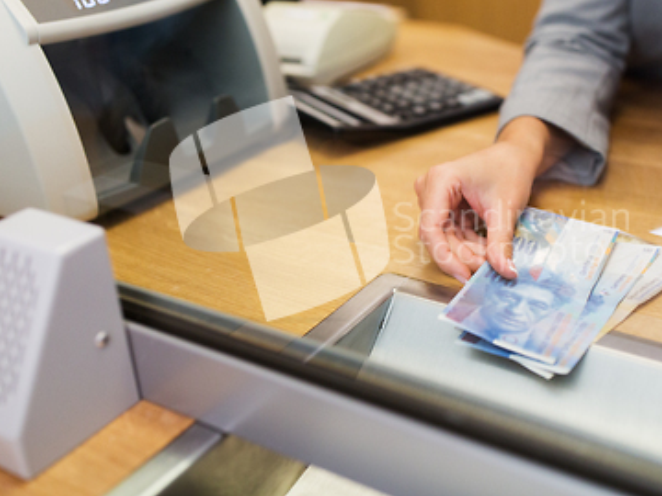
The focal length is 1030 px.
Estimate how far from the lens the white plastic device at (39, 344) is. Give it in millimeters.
about 533 mm
